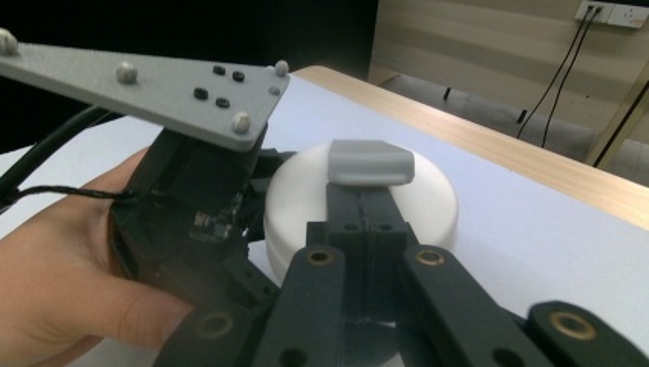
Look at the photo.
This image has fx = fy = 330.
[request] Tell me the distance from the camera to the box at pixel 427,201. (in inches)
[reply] 4.6
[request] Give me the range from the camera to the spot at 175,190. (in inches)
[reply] 4.5
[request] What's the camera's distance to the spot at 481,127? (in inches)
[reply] 17.2
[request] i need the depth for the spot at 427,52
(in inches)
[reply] 57.1
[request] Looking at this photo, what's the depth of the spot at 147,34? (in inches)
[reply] 26.3
